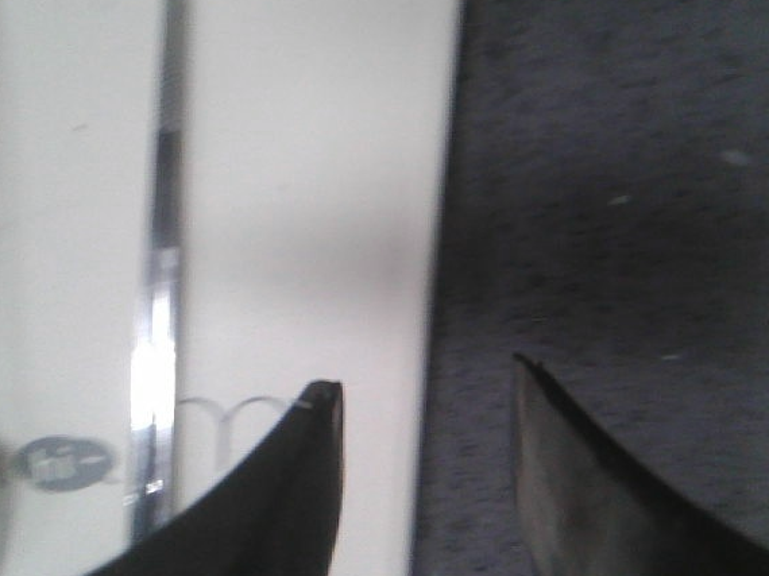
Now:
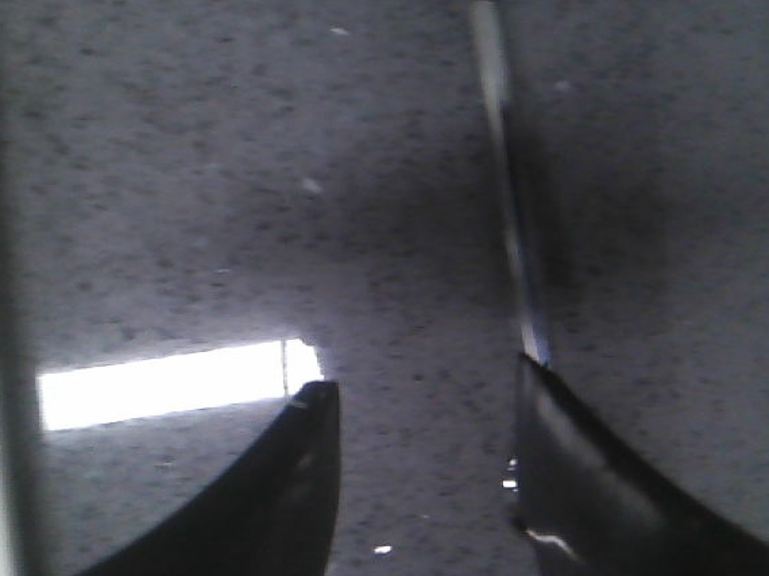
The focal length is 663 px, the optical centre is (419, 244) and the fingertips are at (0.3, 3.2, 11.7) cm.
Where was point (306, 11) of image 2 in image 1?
out of view
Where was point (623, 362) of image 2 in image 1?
out of view
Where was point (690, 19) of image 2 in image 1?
out of view
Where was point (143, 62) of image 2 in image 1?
[605, 13]
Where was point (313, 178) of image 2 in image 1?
[740, 150]
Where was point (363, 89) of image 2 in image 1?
out of view
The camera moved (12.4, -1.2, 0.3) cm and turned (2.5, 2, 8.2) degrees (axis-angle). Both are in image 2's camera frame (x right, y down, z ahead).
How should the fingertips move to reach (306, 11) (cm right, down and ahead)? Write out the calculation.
Match in image 1: out of view, so can't triangulate
Depth ≈ 21.0 cm
Right of the camera = (x − centre x) × depth ÷ focal length = (306 − 419) × 21.0 ÷ 663 = -3.6 cm
Down from the camera = (y − centre y) × depth ÷ focal length = (11 − 244) × 21.0 ÷ 663 = -7.4 cm
From the fingertips = (right, down, depth) − fingertips = (-3.6, -7.4, 21.0) − (0.3, 3.2, 11.7) = (-3.9, -10.6, 9.3) cm
Is that point where the fingertips would close? no
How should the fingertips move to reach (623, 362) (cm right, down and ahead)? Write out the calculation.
Match in image 1: out of view, so can't triangulate
Depth ≈ 23.0 cm
Right of the camera = (x − centre x) × depth ÷ focal length = (623 − 419) × 23.0 ÷ 663 = 7.1 cm
Down from the camera = (y − centre y) × depth ÷ focal length = (362 − 244) × 23.0 ÷ 663 = 4.1 cm
From the fingertips = (right, down, depth) − fingertips = (7.1, 4.1, 23.0) − (0.3, 3.2, 11.7) = (6.8, 0.9, 11.3) cm
Is that point where the fingertips would close? no
